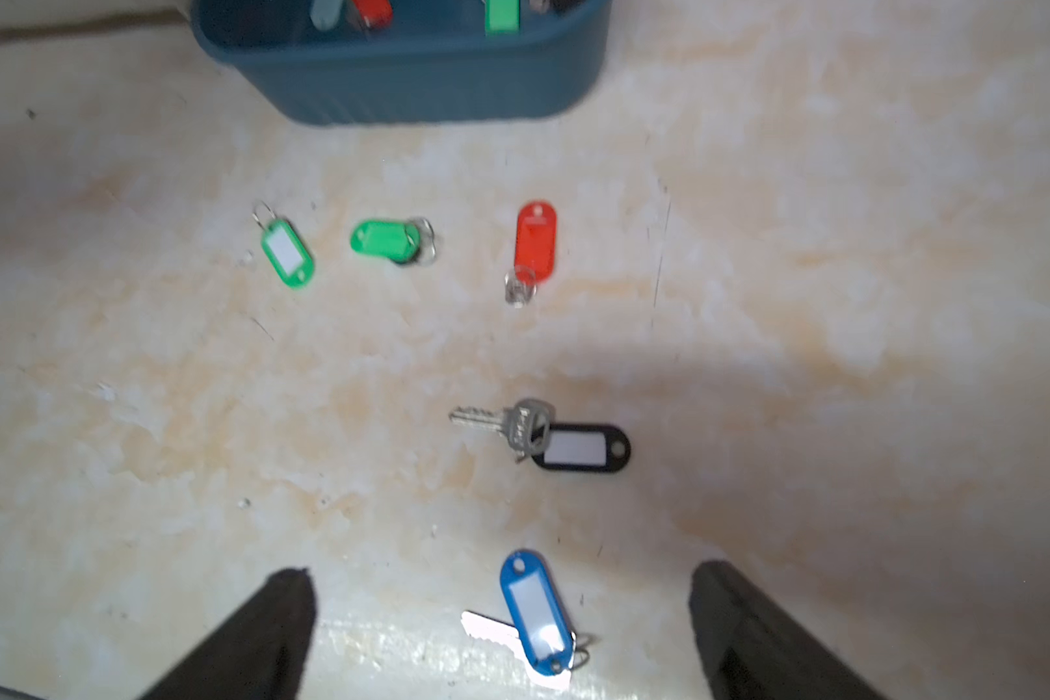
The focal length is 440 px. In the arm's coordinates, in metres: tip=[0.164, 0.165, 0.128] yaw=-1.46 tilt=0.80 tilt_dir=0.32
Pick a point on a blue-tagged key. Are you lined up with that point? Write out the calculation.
Blue-tagged key: pixel (536, 606)
Going straight down, the gripper lands at: (553, 548)
Offset right in the picture ≈ -0.009 m
Offset up in the picture ≈ -0.022 m
Picture right, in the arm's axes = (cos(yaw), sin(yaw)) = (cos(-1.46), sin(-1.46)) = (0.111, -0.994)
Picture up, in the arm's axes = (-sin(yaw), cos(yaw)) = (0.994, 0.111)
Move = offset right × picture right + offset up × picture up = -0.009 × (0.111, -0.994) + (-0.022) × (0.994, 0.111) = (-0.023, 0.007) m
New position = tip + move = (0.164, 0.165) + (-0.023, 0.007) = (0.141, 0.172) m
Length of the move = √((-0.023)² + 0.007²) = 0.024 m
Lined up (within 0.02 m)? 0.024 ≥ 0.02, so no
